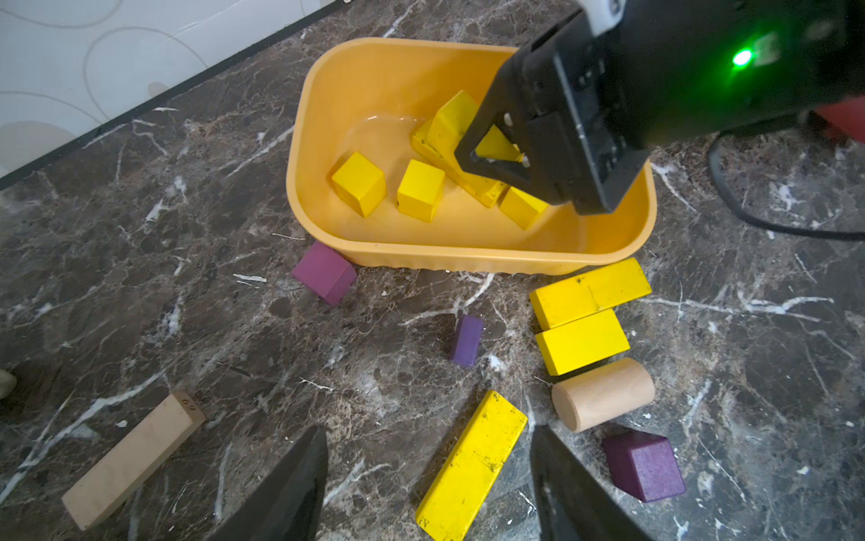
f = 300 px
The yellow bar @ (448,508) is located 13.1 cm from the end effector's fingertips.
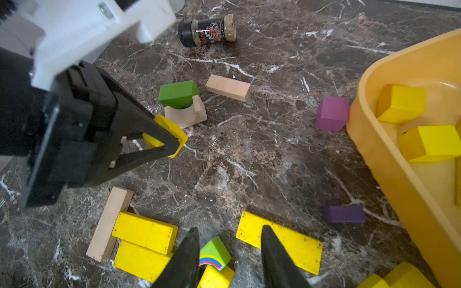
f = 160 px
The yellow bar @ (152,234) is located 16.7 cm from the end effector's fingertips.
